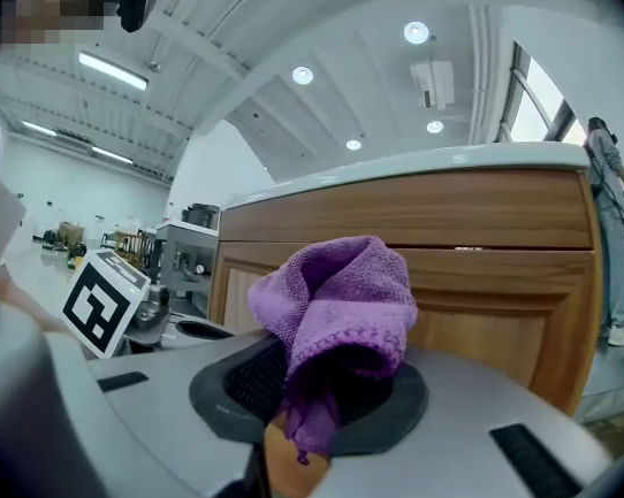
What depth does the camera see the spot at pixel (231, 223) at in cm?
33.5 cm

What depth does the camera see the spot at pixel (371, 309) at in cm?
7.0 cm

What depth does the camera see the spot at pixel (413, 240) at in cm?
14.4 cm

